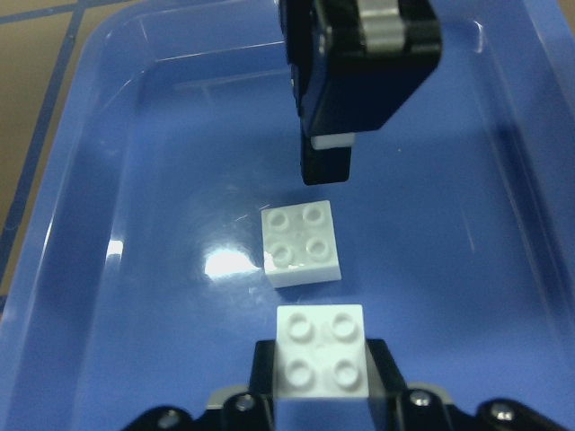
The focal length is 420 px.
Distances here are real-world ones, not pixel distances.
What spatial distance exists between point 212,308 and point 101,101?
13.9cm

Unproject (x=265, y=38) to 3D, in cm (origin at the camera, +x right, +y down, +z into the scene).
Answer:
(-1.8, -11.2, 26.6)

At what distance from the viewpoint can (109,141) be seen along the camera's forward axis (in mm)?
239

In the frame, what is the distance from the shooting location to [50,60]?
0.302 m

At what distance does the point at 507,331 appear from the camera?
6.67 inches

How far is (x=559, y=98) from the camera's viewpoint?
189mm

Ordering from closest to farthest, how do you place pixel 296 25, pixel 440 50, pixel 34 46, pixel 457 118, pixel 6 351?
pixel 440 50, pixel 296 25, pixel 6 351, pixel 457 118, pixel 34 46

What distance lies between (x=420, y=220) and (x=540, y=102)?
0.269 ft

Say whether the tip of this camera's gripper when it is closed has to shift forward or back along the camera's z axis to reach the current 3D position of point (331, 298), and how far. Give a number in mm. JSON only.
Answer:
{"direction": "forward", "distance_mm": 28}

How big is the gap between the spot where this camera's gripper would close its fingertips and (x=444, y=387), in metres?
0.050

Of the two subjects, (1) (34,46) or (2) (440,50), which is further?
(1) (34,46)

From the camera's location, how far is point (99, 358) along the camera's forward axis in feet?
0.631

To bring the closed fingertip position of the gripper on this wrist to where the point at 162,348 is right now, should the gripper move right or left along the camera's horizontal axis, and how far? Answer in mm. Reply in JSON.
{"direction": "left", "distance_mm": 71}

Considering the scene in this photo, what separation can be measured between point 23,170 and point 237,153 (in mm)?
138

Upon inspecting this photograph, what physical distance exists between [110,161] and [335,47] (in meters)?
0.187

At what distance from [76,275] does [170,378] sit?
0.069 metres

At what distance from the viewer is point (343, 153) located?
6.82 inches

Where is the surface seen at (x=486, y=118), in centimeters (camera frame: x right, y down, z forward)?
(10.1, -4.9, 21.8)

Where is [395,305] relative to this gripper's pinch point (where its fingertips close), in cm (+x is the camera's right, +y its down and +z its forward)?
(3.4, -1.9, 2.2)

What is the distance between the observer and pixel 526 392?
6.24 inches

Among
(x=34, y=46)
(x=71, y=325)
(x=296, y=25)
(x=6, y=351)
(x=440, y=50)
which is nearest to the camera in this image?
(x=440, y=50)

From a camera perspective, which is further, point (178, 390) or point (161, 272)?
point (161, 272)

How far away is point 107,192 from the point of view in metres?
0.229

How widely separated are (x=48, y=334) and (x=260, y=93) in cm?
16.8

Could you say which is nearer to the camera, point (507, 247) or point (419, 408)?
point (419, 408)

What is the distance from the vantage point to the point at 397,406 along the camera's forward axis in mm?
108

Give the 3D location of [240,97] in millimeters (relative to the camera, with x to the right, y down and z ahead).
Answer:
(-32, -70, 253)
